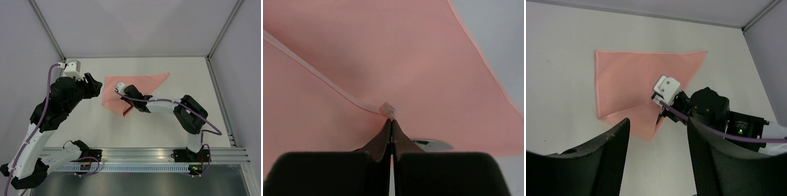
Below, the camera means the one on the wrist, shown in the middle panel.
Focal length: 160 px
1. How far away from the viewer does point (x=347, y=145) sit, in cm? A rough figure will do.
19
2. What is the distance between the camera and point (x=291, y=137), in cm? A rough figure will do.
17
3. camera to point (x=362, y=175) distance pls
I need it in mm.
31
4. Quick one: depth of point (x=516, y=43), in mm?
309
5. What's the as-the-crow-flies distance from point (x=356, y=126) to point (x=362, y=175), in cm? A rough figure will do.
17
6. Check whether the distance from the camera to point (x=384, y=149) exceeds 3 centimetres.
yes
